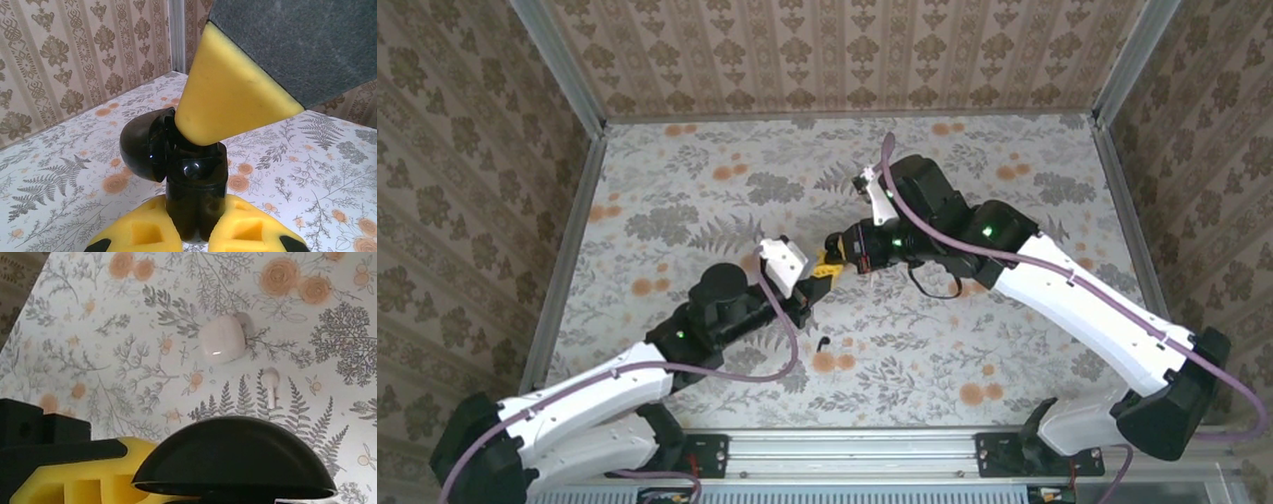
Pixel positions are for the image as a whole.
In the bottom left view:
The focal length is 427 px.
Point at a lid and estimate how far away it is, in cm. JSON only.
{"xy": [236, 455], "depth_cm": 9.1}
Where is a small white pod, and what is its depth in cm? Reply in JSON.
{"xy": [222, 337], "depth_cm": 40.6}
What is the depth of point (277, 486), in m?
0.09
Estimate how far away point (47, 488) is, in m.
0.12
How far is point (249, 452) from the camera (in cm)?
9.1
